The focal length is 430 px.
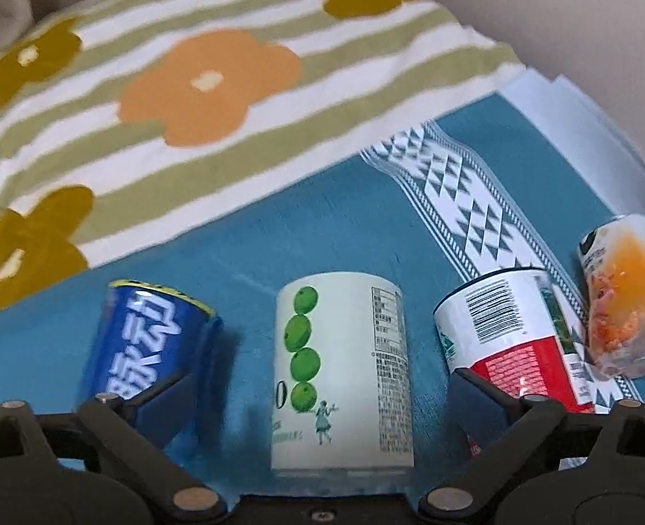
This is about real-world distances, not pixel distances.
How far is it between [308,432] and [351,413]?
17 mm

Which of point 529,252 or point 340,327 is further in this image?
point 529,252

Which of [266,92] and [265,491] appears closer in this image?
[265,491]

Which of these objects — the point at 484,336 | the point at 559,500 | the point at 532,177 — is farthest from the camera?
the point at 532,177

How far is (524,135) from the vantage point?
31.0cm

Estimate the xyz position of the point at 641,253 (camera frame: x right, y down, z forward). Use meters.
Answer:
(0.179, -0.007, 0.194)

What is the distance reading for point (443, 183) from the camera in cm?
28.3

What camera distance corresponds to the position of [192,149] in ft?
1.795

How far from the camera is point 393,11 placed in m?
0.676

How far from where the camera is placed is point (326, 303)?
0.585 ft

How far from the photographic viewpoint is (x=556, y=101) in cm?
30.5

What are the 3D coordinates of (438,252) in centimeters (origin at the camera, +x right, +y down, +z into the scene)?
(7.1, -0.6, 25.8)

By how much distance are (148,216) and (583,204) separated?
0.462 meters

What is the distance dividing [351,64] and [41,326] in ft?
1.828

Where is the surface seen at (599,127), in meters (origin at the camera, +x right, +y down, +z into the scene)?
(0.212, -0.106, 0.271)

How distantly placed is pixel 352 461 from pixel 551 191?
0.242m

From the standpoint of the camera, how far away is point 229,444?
204 mm

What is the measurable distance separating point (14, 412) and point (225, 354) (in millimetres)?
152

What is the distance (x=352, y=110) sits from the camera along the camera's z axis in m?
0.561

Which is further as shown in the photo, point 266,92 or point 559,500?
point 266,92

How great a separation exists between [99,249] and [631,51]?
859mm

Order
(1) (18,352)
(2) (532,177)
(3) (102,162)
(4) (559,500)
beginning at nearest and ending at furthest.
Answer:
(4) (559,500) → (1) (18,352) → (2) (532,177) → (3) (102,162)

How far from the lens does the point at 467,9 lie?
0.803 metres
